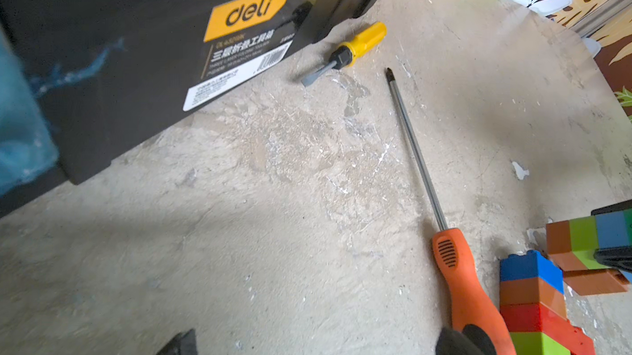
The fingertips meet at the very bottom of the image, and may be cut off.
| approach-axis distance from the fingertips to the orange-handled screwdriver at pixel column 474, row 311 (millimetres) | 74 |
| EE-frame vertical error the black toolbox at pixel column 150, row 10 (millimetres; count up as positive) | 89 |
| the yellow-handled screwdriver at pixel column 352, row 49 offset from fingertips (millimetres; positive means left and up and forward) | -26, 66, 202 |
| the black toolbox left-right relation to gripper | left |
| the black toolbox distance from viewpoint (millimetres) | 77 |
